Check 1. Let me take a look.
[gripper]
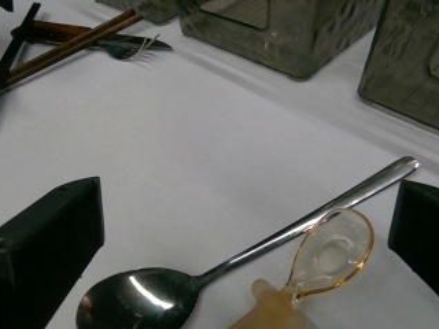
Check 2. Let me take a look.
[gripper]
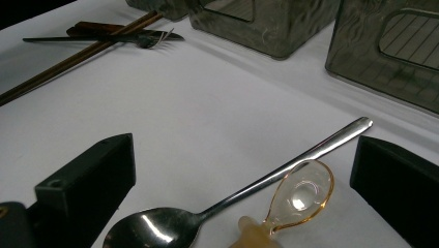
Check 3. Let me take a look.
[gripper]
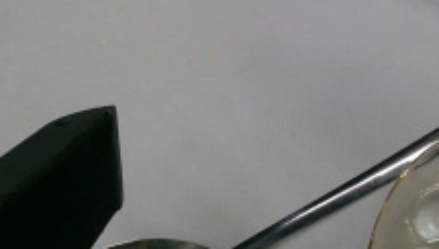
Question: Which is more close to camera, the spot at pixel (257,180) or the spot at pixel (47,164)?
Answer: The spot at pixel (47,164).

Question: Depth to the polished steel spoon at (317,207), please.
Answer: 13.8 cm.

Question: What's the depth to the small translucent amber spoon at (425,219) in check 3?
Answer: 12.4 cm.

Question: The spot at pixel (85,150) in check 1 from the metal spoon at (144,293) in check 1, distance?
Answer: 12.1 cm.

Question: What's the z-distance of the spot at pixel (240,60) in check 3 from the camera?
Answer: 18.2 cm.

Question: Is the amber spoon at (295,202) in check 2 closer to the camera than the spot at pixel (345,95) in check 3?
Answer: Yep.

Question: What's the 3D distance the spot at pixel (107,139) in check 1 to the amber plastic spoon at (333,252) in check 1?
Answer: 16.3 cm.

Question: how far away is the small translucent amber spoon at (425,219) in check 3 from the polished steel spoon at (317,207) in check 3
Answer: 3.2 cm.

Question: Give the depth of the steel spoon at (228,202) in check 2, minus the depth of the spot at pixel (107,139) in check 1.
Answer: -7.2 cm.

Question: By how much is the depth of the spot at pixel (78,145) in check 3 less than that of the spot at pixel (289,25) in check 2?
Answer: 11.9 cm.

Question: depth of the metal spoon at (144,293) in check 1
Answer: 12.6 cm.

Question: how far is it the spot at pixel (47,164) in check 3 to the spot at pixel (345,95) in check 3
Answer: 11.3 cm.

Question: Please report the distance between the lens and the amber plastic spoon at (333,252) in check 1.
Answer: 13.8 cm.

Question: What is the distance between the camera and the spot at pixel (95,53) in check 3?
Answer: 20.7 cm.

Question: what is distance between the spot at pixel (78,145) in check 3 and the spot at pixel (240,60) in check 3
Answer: 11.0 cm.

